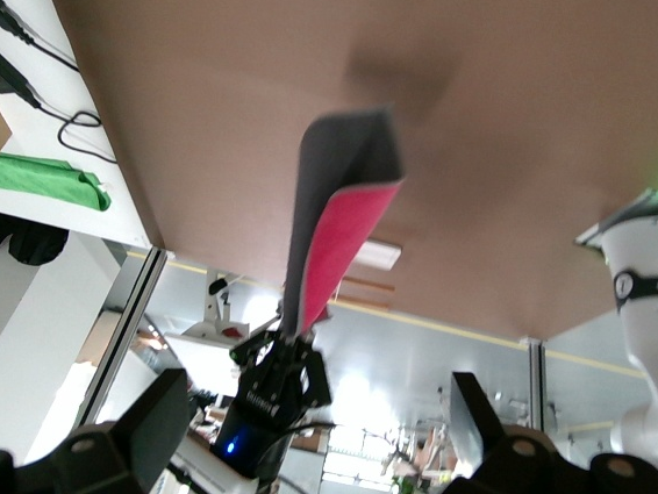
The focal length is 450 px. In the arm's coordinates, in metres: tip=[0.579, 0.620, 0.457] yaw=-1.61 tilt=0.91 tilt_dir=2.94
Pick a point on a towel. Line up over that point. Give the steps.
Towel: pixel (338, 209)
Where the gripper would land: above the picture
Gap right in the picture ≈ -0.044 m
Gap up in the picture ≈ -0.217 m
Picture right, in the arm's axes = (cos(yaw), sin(yaw)) = (cos(-1.61), sin(-1.61)) = (-0.039, -0.999)
Picture up, in the arm's axes = (-sin(yaw), cos(yaw)) = (0.999, -0.039)
Move = gap right · picture right + gap up · picture up = -0.044 · (-0.039, -0.999) + (-0.217) · (0.999, -0.039) = (-0.215, 0.052) m
Target = tip + move = (0.579, 0.620) + (-0.215, 0.052) = (0.364, 0.672) m
Length of the move = √((-0.215)² + 0.052²) = 0.221 m
Lined up to begin with (within 0.02 m)? 0.221 ≥ 0.02, so no
